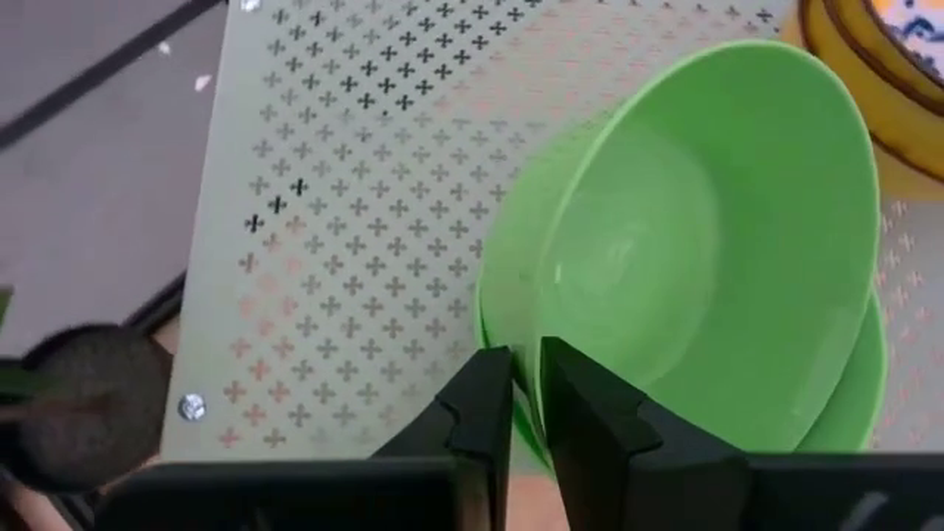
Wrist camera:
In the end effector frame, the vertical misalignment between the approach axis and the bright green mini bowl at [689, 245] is 7 mm up.
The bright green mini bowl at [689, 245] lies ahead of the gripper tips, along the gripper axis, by 61 mm.
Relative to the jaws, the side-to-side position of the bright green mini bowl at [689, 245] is 63 mm to the right.
